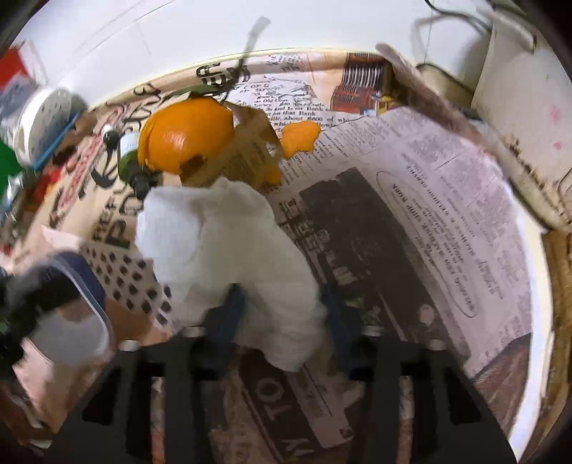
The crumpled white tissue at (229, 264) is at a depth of 101mm.
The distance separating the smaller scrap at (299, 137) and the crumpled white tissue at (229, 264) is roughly 138mm.
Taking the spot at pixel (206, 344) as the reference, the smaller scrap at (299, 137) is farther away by 114mm.
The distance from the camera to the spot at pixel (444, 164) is 156mm.
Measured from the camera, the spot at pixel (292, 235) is 142mm away.
